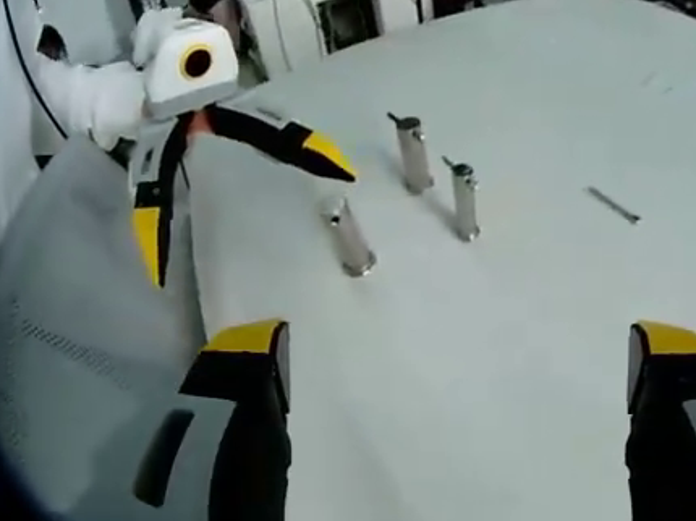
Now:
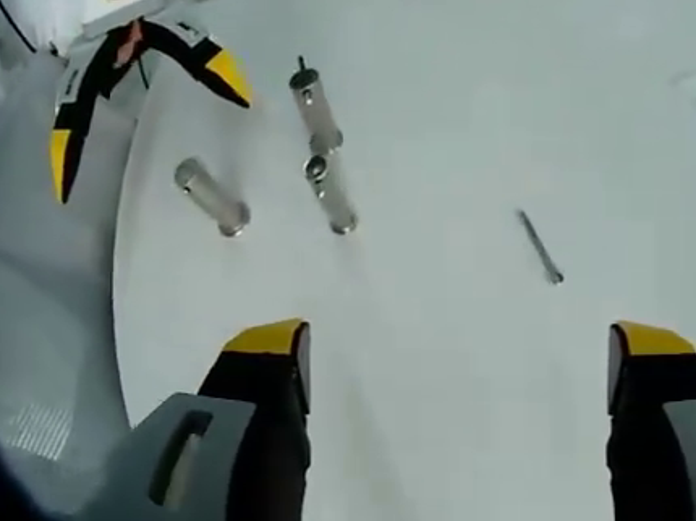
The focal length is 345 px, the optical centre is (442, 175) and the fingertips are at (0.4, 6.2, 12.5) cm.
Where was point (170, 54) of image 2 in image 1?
[246, 140]
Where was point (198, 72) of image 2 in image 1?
[287, 154]
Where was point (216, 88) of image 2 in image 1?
[311, 167]
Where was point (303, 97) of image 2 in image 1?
[411, 139]
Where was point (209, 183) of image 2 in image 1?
[350, 217]
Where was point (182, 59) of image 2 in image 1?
[262, 144]
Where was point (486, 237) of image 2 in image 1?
[575, 210]
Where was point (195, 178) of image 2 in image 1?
[342, 208]
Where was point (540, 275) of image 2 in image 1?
[624, 222]
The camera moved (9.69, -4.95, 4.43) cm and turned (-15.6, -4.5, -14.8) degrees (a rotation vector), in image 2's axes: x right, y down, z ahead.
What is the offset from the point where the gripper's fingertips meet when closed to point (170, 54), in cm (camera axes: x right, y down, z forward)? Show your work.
Same point in image 1: (246, 140)
Lens distortion: too large to triangulate
Estimated depth: about 18.9 cm
Right of the camera: about -20.7 cm
Down from the camera: about -9.3 cm
Offset = (right, down, depth) - fingertips = (-20.7, -9.3, 18.9) - (0.4, 6.2, 12.5) = (-21.1, -15.5, 6.4) cm
Between the fingers? no
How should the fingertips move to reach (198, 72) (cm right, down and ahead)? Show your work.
Same point in image 1: (287, 154)
Lens distortion: too large to triangulate
Estimated depth: about 19.2 cm
Right of the camera: about -17.4 cm
Down from the camera: about -7.4 cm
Offset = (right, down, depth) - fingertips = (-17.4, -7.4, 19.2) - (0.4, 6.2, 12.5) = (-17.8, -13.6, 6.7) cm
Between the fingers? no
